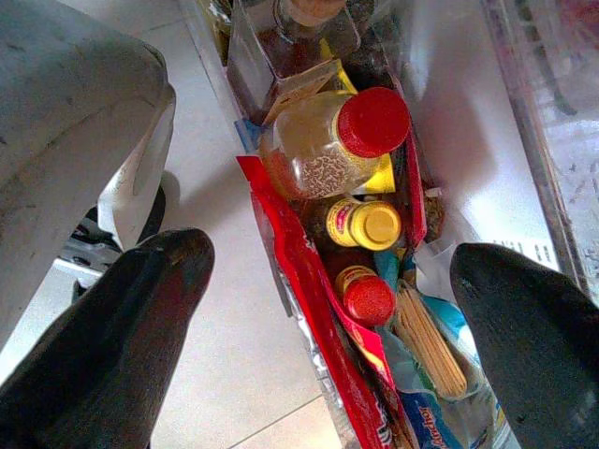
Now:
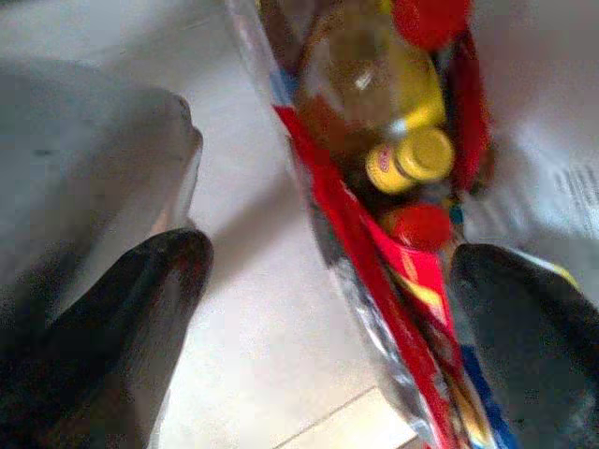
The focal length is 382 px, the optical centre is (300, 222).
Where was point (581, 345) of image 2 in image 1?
on the gripper
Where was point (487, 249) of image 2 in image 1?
on the gripper
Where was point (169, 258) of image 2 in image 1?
on the gripper
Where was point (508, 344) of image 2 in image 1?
on the gripper
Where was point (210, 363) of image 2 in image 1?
hidden
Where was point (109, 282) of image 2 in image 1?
on the gripper
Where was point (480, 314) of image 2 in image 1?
on the gripper
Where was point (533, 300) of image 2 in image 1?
on the gripper
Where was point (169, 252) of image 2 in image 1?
on the gripper
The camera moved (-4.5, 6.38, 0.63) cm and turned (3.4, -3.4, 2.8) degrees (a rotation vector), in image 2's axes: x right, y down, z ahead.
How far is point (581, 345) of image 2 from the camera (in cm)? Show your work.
Match in image 1: it moves with the camera, so can't triangulate
Depth ≈ 6.0 cm
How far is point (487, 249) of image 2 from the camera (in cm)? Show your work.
Match in image 1: it moves with the camera, so can't triangulate
Depth ≈ 9.1 cm
